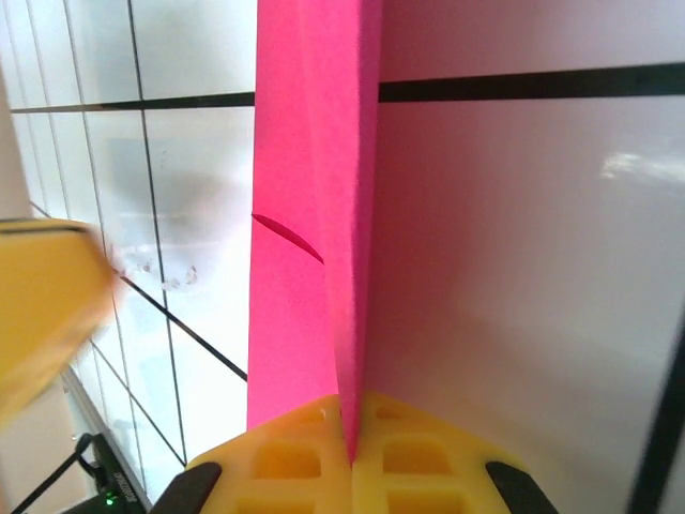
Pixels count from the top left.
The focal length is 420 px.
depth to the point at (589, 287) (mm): 66
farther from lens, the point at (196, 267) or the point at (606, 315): point at (196, 267)
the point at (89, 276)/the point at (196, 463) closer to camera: point at (196, 463)
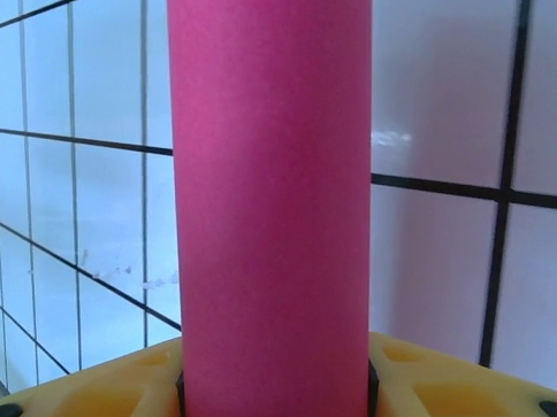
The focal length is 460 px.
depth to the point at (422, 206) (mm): 154
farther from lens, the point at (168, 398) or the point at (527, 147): point at (527, 147)
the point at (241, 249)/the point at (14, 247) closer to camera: point at (241, 249)
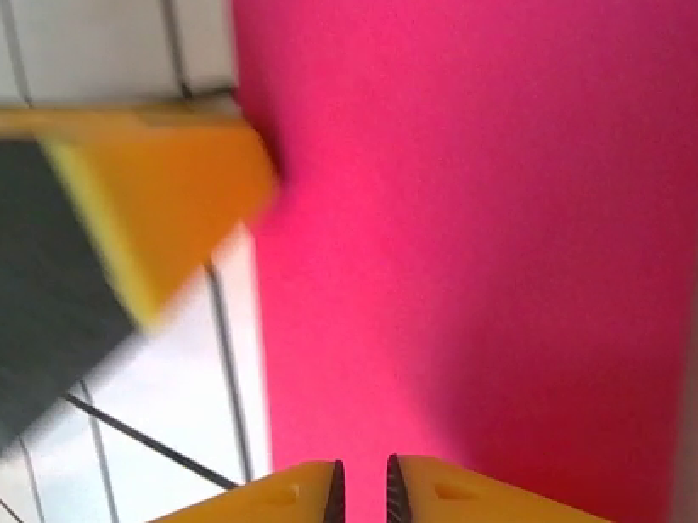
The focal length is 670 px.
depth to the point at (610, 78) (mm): 82
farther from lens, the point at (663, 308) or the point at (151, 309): point at (151, 309)
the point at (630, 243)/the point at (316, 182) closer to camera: point at (630, 243)
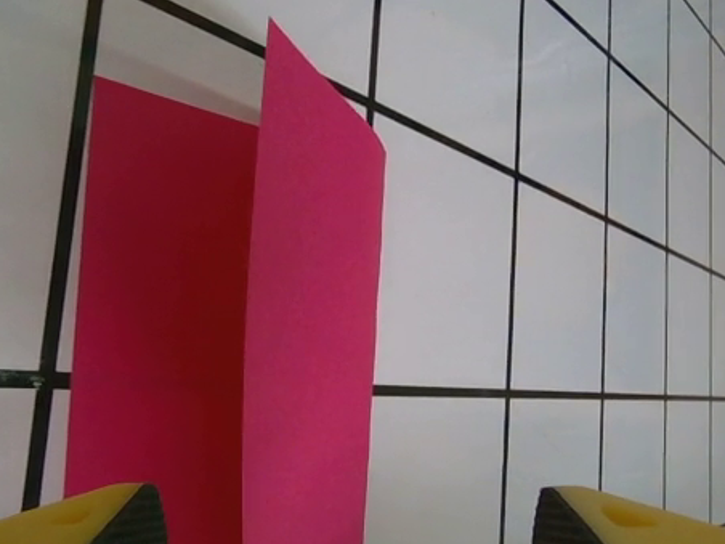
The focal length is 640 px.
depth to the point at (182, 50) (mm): 172
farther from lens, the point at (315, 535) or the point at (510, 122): point at (510, 122)
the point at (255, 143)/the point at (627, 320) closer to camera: point at (255, 143)
